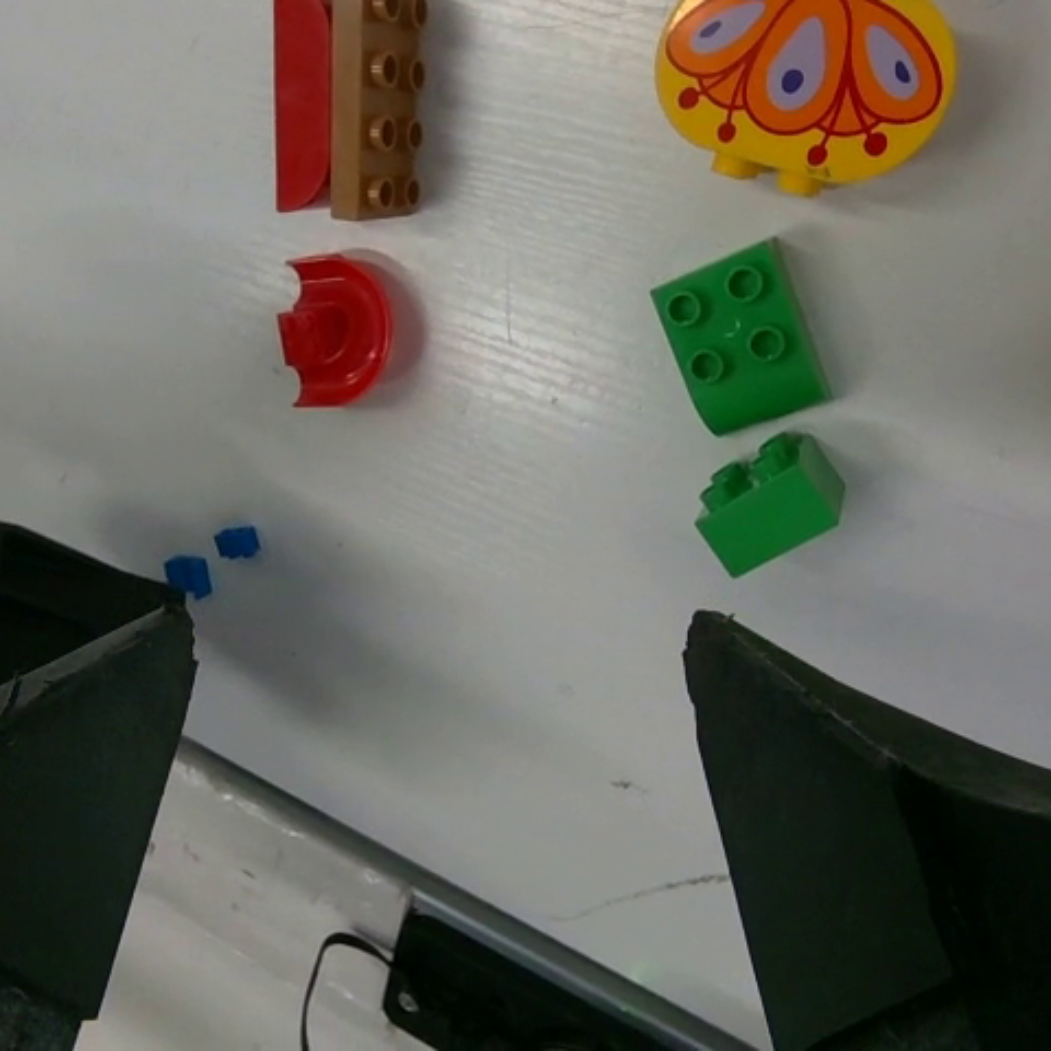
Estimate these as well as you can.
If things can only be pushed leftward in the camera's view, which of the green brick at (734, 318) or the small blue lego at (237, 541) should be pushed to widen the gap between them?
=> the small blue lego
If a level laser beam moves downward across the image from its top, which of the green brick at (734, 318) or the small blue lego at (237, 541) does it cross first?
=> the green brick
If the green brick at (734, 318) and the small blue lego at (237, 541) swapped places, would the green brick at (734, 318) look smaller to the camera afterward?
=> yes
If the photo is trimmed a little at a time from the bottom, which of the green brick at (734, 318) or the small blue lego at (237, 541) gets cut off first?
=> the small blue lego
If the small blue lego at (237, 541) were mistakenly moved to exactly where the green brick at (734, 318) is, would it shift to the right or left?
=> right
